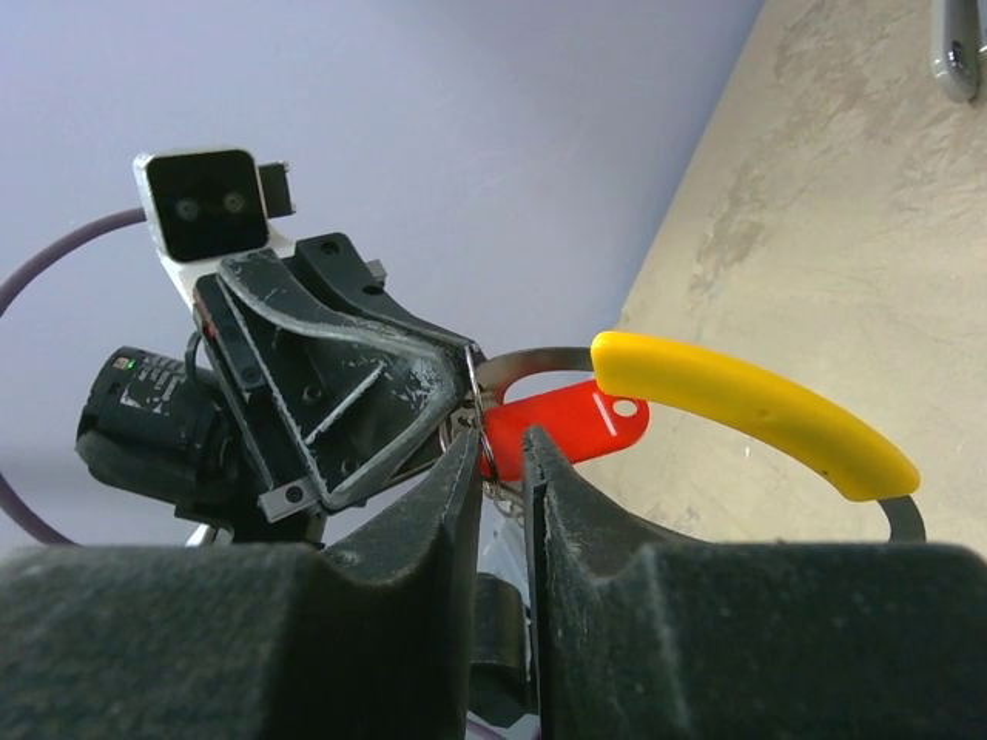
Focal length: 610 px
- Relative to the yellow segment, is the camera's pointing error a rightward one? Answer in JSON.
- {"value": "no"}
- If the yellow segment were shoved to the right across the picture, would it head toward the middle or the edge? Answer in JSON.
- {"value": "the edge"}
